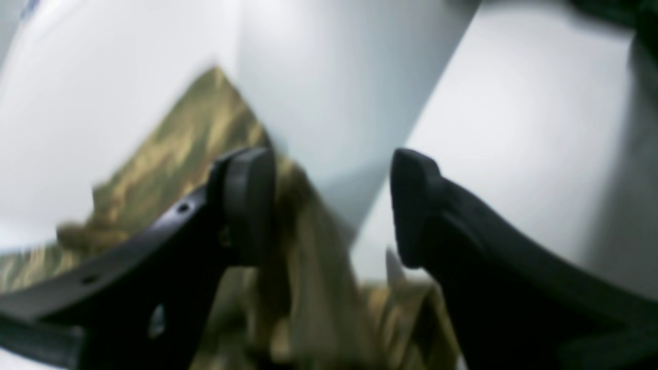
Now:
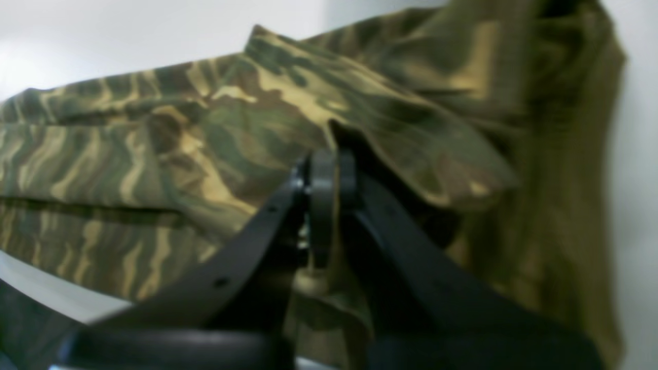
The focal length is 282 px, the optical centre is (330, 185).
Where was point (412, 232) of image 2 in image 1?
on the gripper
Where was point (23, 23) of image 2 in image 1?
[2, 219]
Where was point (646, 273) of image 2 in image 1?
out of view
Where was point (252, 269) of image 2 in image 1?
on the gripper
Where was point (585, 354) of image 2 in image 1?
on the gripper
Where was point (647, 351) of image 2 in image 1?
out of view
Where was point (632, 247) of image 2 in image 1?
out of view
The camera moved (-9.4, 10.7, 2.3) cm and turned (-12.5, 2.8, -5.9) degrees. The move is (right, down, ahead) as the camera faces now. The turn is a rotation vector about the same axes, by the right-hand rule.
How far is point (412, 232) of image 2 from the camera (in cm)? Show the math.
Same point in image 1: it moves with the camera, so can't triangulate
Depth by eye ≈ 7.4 cm
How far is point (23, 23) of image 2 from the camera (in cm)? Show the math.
Same point in image 1: (2, 219)
Lens distortion: too large to triangulate
Depth by eye ≈ 30.8 cm
